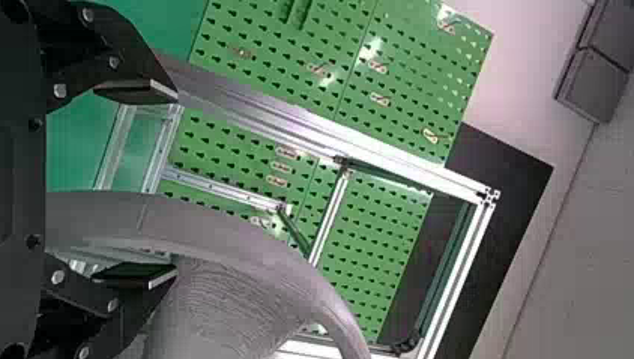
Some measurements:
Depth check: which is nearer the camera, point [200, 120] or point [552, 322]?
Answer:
point [200, 120]
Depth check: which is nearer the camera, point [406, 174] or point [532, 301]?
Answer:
point [406, 174]
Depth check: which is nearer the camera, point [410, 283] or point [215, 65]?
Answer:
point [215, 65]
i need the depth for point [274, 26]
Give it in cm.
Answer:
104.1
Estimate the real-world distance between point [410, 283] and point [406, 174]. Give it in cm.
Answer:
119.8
